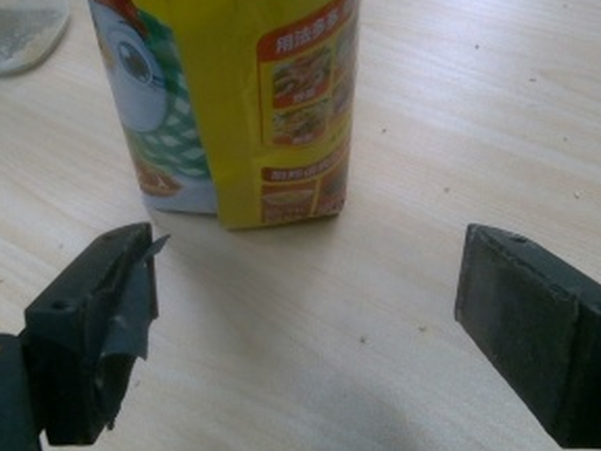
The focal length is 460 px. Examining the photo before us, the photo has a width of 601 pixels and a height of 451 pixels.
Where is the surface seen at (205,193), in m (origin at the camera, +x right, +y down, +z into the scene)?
(-0.029, -0.010, 0.136)

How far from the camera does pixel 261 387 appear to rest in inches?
5.34

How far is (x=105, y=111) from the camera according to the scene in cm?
20.9

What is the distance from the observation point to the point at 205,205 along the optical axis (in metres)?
0.146

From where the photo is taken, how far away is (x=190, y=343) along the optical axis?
0.143 metres

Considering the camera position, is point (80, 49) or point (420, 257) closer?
point (420, 257)

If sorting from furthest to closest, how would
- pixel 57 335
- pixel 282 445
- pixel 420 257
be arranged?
pixel 420 257 > pixel 282 445 > pixel 57 335

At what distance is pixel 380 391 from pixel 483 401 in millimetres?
29

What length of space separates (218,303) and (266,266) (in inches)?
0.85

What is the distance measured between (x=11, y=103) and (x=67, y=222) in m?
0.090

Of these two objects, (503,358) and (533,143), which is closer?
(503,358)

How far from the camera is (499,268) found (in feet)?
0.293

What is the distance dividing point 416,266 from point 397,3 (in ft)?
0.589

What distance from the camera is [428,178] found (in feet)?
0.609

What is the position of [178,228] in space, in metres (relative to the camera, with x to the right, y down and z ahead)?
(-0.046, 0.001, 0.169)

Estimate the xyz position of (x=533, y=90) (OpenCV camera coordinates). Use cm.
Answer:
(10.8, -6.3, 22.0)

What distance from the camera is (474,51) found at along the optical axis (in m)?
0.239

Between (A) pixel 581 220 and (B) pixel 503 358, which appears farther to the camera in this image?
(A) pixel 581 220

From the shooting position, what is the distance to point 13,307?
0.488 ft

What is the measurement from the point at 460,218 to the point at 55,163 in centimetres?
16.8

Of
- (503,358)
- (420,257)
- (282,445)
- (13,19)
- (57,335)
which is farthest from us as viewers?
(13,19)

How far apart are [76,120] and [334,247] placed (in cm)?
13.7

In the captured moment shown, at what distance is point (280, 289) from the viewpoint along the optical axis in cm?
15.5
